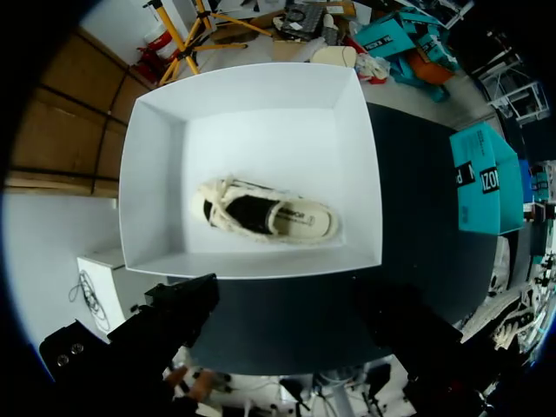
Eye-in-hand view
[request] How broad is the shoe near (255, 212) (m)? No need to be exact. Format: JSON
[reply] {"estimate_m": 0.08}
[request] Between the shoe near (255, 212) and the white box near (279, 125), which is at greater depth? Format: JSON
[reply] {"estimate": "white box"}
